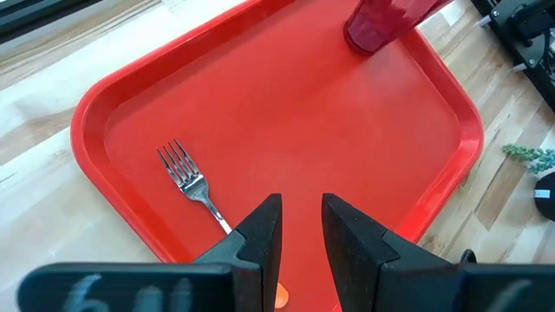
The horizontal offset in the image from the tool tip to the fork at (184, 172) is 107 millimetres left.
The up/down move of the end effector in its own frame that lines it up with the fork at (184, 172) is 54 millimetres down.
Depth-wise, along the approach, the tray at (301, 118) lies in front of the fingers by 243 millimetres.
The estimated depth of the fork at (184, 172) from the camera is 284 millimetres.
